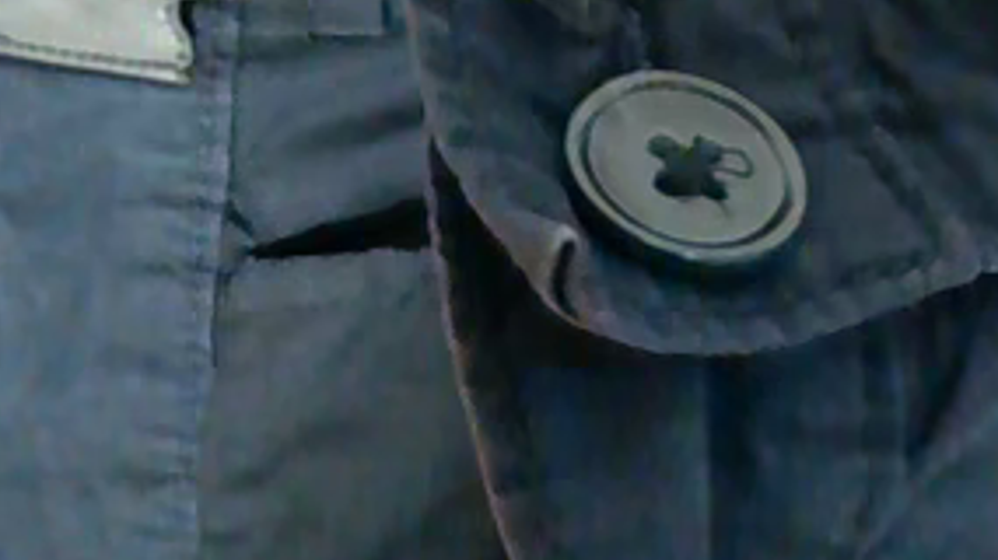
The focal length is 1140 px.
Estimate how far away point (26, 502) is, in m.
0.176
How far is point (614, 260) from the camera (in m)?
0.141
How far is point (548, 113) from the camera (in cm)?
14.6
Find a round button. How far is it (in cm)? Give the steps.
Location: (681, 152)
Opposite edges: (586, 103), (787, 236)
Size in pixels = sqrt((787 - 586)^2 + (236 - 103)^2) = 241 px
Actual size ≈ 3.1 cm
Depth = focal length * actual size / size in pixels = 1140 * 3.1 / 241 = 14.7 cm
